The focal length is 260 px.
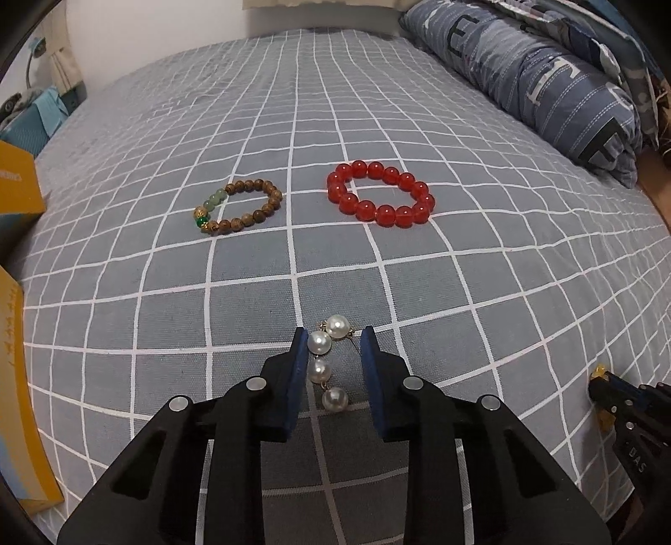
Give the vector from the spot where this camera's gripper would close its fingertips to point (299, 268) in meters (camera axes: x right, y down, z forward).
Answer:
(-0.019, -0.039, 0.013)

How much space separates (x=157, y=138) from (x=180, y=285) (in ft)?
0.964

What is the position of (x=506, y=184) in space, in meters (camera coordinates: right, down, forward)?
(0.173, -0.090, 0.203)

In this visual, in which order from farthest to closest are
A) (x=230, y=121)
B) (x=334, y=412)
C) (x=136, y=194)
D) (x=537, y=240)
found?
(x=230, y=121) → (x=136, y=194) → (x=537, y=240) → (x=334, y=412)

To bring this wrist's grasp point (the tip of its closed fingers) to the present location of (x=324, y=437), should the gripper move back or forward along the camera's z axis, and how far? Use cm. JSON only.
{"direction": "back", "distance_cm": 3.3}

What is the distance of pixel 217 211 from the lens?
168 millimetres

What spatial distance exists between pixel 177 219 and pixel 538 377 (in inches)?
10.55

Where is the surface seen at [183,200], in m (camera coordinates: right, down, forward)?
(-0.121, -0.060, 0.177)

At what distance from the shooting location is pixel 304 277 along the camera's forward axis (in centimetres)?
14.0

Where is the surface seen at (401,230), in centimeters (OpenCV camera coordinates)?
(4.4, -2.9, 16.3)

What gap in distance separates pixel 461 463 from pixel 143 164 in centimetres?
38.7

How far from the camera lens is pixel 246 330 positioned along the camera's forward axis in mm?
122

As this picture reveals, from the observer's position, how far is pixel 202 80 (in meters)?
0.447

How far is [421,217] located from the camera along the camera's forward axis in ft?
0.545

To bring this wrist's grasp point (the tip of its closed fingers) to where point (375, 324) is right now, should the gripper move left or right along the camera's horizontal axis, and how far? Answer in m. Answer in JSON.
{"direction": "right", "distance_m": 0.021}

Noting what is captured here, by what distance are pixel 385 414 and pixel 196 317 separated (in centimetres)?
10.8

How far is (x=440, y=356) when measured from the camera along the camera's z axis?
11.9cm

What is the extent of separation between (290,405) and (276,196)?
14.1 cm

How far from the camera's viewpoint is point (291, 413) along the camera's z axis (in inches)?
2.70

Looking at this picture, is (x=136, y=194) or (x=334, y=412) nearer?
(x=334, y=412)

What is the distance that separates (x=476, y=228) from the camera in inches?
6.59

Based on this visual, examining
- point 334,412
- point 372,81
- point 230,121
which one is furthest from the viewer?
point 372,81

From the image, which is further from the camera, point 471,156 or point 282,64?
point 282,64

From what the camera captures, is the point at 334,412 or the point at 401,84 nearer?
the point at 334,412

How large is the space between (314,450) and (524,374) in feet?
0.401

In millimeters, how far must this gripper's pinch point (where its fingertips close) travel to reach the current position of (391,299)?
38

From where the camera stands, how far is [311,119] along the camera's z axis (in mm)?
269
